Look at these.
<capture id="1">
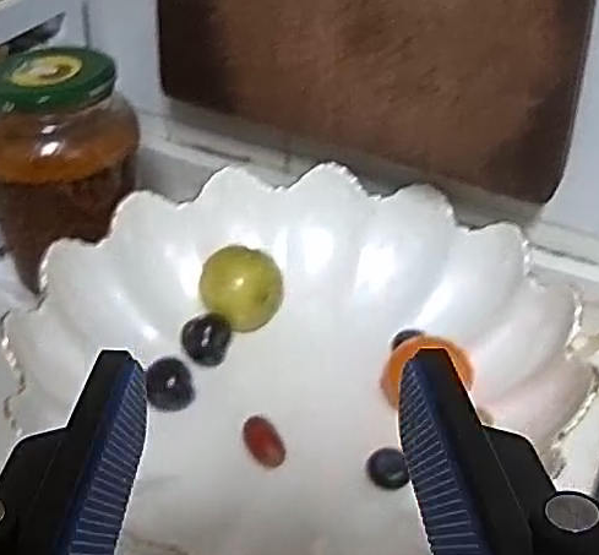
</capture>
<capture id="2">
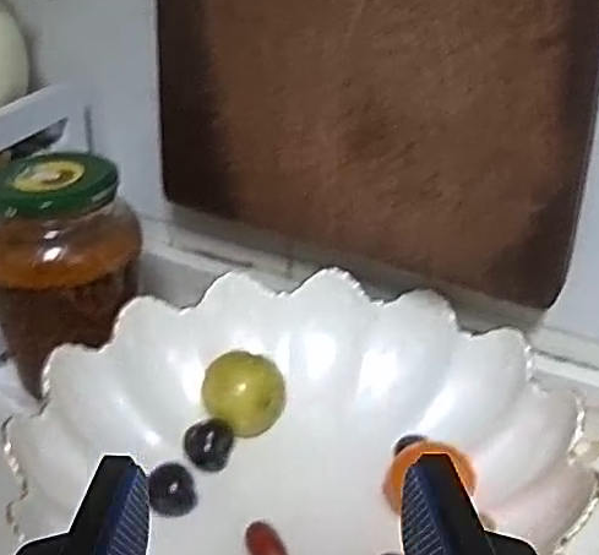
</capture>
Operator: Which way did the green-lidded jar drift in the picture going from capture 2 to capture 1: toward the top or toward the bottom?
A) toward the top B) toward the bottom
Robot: A) toward the top
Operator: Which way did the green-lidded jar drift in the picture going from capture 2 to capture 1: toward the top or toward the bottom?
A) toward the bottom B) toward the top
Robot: B) toward the top
